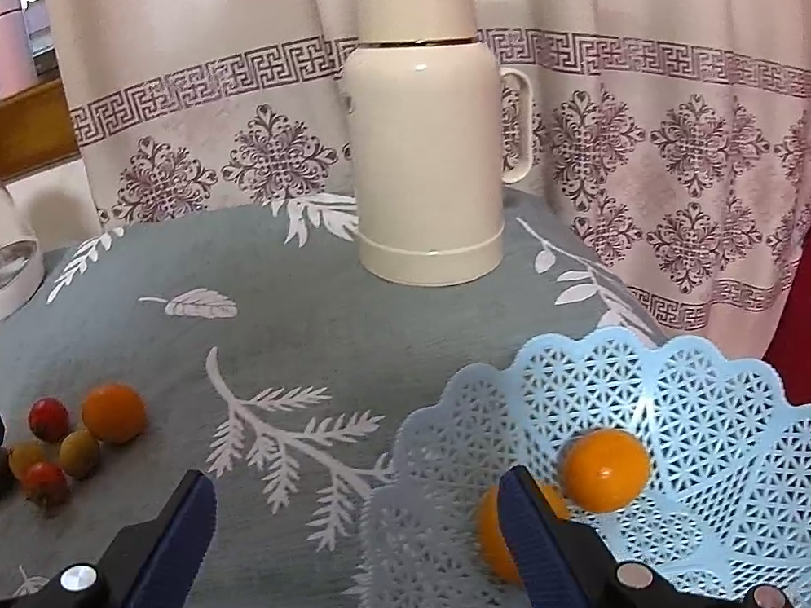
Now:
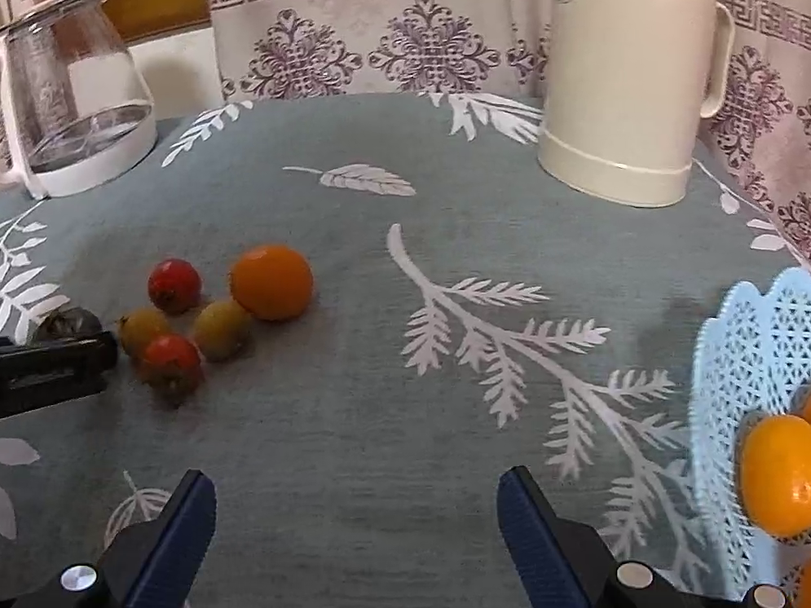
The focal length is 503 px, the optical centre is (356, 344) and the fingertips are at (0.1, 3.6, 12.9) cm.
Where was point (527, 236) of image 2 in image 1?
[328, 339]
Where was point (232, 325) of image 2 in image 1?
[84, 451]
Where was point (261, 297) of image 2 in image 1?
[105, 427]
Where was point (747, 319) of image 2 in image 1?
[484, 395]
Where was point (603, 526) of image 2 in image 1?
[352, 586]
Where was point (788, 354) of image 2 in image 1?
[550, 413]
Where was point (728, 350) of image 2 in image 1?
[460, 427]
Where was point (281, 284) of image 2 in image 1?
[118, 414]
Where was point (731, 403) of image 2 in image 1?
[474, 471]
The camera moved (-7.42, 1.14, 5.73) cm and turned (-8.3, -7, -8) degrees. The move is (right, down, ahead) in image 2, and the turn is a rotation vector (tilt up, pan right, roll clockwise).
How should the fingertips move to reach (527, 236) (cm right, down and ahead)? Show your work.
In image 1: (328, 339)
Lens distortion: too large to triangulate
Depth ≈ 27.5 cm
Right of the camera ≈ 10.0 cm
Down from the camera ≈ -6.2 cm
Offset = (right, down, depth) - fingertips = (10.0, -6.2, 27.5) - (0.1, 3.6, 12.9) = (9.9, -9.8, 14.6) cm
Is that point where the fingertips would close? no
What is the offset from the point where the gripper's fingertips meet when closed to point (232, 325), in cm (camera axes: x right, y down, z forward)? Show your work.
In image 1: (84, 451)
Lens distortion: too large to triangulate
Depth ≈ 22.0 cm
Right of the camera = (x - centre x) · depth / focal length = (232 - 356) · 22.0 / 503 = -5.4 cm
Down from the camera = (y - centre y) · depth / focal length = (325 - 344) · 22.0 / 503 = -0.8 cm
Offset = (right, down, depth) - fingertips = (-5.4, -0.8, 22.0) - (0.1, 3.6, 12.9) = (-5.5, -4.4, 9.1) cm
Is that point where the fingertips would close? no
